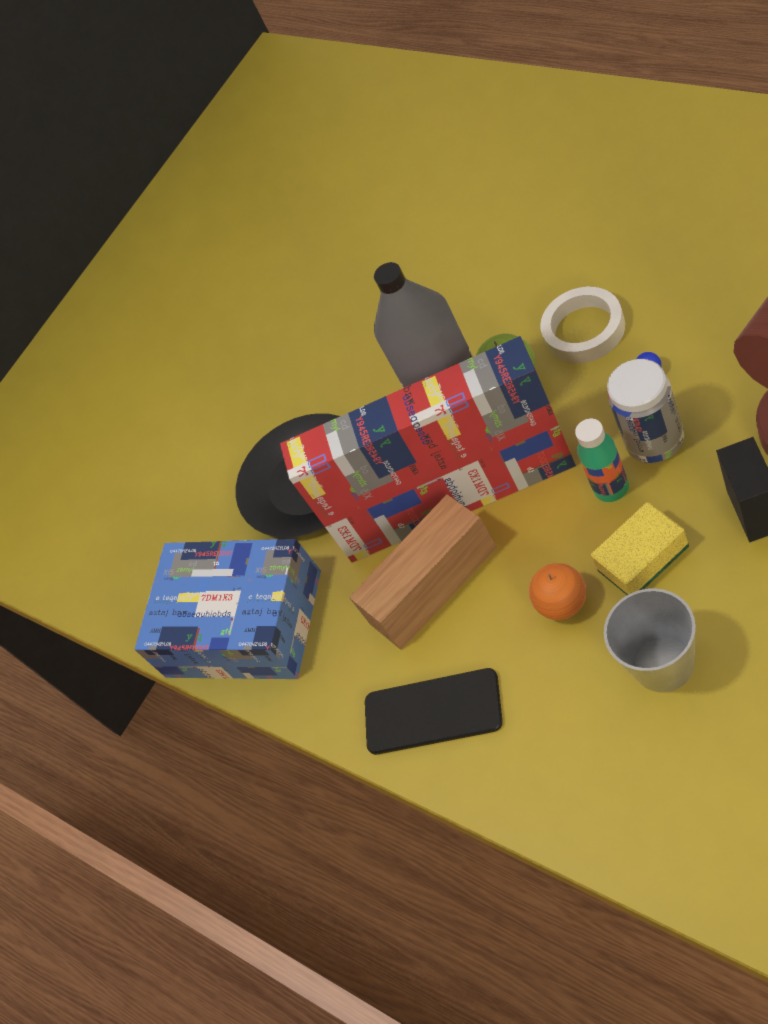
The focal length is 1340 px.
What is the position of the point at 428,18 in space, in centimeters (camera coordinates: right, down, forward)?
(10.9, -121.2, 328.8)

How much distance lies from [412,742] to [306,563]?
0.864 feet

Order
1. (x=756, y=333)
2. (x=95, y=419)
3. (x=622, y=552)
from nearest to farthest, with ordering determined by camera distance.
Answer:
1. (x=756, y=333)
2. (x=622, y=552)
3. (x=95, y=419)

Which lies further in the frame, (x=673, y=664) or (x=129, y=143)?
(x=129, y=143)

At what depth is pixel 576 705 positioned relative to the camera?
1.421m

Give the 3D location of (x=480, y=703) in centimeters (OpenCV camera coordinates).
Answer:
(10.5, 20.8, 145.2)

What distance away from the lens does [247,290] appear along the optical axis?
1.938 metres

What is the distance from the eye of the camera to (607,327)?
1.642 metres

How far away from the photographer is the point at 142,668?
164.6 cm

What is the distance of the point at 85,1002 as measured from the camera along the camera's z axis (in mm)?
2227

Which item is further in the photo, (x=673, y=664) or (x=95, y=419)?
(x=95, y=419)

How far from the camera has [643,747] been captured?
137.1 centimetres

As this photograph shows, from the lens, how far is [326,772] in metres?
2.295

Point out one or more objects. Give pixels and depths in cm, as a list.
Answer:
- cup (653,638): 142.4 cm
- bottle (601,461): 147.2 cm

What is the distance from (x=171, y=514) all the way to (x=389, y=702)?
44.6cm

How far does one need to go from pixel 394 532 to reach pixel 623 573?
0.292 metres

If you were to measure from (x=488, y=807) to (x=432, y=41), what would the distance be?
234.0 centimetres

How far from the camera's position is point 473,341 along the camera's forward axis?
5.699 ft
